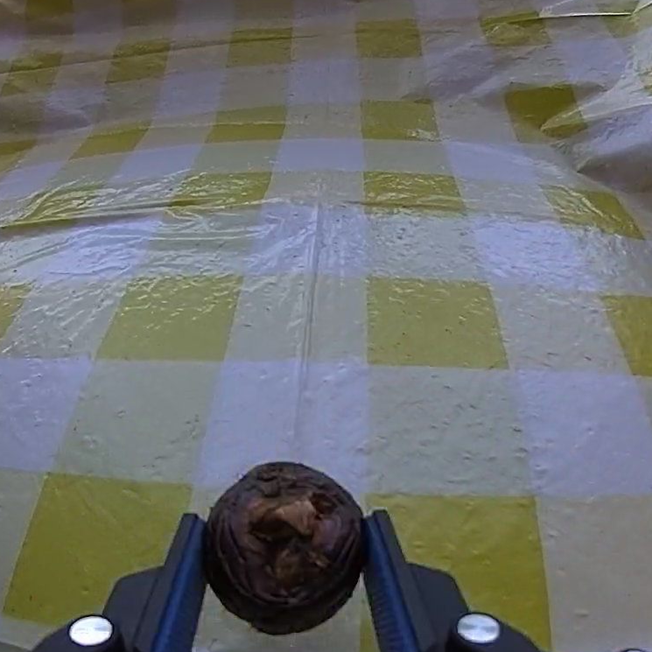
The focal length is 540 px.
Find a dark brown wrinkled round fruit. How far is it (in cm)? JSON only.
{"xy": [282, 553], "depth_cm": 10.4}
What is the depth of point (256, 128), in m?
0.366
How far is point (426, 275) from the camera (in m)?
0.237
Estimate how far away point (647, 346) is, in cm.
20.1
